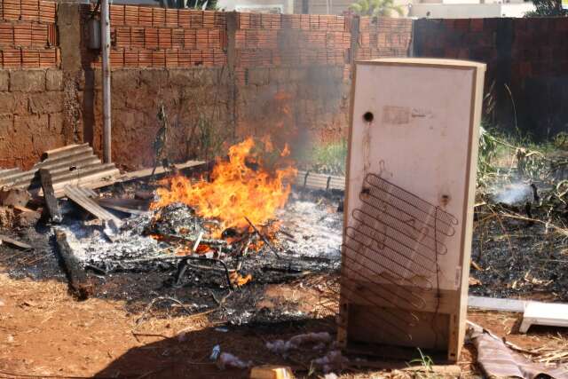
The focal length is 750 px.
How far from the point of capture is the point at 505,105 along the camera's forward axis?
50.1 feet

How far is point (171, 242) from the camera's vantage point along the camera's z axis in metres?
8.04

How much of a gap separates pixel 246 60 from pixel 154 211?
4.41m

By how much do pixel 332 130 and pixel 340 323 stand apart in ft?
30.9

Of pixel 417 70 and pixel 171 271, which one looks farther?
pixel 171 271

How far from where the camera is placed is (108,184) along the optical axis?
9.86 metres

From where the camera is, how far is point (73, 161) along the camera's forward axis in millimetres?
9797

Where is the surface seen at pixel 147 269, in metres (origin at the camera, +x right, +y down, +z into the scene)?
(-1.29, 0.76, 7.11)

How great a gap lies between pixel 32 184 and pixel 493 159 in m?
6.07

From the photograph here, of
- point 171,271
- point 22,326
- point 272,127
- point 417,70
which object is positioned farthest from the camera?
point 272,127

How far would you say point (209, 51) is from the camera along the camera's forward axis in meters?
11.8

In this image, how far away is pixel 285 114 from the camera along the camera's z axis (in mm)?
13203

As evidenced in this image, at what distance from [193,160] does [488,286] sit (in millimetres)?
6017

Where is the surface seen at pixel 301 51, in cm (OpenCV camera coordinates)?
(31, -247, 1341)

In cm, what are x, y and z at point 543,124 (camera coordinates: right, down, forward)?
(517, -129, 1496)

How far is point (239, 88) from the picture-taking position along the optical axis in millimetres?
12320

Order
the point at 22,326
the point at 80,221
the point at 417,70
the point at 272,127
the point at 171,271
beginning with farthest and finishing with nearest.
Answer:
the point at 272,127 → the point at 80,221 → the point at 171,271 → the point at 22,326 → the point at 417,70

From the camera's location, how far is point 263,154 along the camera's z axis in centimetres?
1180

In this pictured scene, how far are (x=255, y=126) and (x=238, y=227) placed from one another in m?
4.54

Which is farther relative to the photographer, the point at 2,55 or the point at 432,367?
the point at 2,55

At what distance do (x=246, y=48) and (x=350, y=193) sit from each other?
25.7ft

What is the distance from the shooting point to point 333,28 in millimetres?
14078

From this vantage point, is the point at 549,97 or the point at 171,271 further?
the point at 549,97
